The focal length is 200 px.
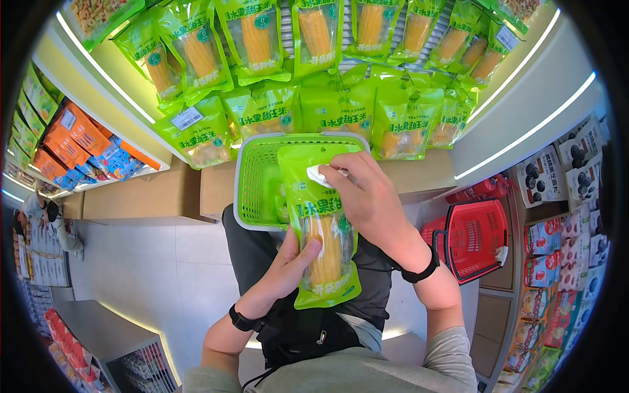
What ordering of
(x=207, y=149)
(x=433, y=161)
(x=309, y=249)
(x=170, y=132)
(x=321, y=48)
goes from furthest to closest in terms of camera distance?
(x=433, y=161), (x=207, y=149), (x=170, y=132), (x=321, y=48), (x=309, y=249)

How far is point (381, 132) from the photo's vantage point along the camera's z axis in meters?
0.57

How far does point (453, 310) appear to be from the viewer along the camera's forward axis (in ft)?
0.81

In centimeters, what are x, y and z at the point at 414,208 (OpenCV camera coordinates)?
(66.7, 12.4, 115.3)

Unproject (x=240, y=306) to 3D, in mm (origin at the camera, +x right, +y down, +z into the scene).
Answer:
(-118, 201, 288)

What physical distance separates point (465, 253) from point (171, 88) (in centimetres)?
162.7

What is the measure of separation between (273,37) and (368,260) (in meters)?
0.56

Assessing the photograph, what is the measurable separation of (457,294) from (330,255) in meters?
0.26

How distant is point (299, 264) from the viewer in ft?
0.87

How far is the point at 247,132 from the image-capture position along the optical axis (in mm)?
608

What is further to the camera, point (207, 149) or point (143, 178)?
point (143, 178)

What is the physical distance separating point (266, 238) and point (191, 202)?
494 millimetres

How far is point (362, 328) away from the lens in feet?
1.28

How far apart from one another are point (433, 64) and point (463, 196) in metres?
0.93

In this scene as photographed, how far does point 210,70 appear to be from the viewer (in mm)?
338

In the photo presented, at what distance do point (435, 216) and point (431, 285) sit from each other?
1163mm

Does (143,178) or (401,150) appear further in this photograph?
(143,178)

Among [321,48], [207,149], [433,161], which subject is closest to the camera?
[321,48]

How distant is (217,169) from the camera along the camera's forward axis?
2.555 ft

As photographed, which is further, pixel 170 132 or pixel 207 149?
pixel 207 149

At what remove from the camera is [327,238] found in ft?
0.92

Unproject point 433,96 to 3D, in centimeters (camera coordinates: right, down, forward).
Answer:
(36.3, -27.3, 46.4)

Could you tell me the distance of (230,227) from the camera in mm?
582
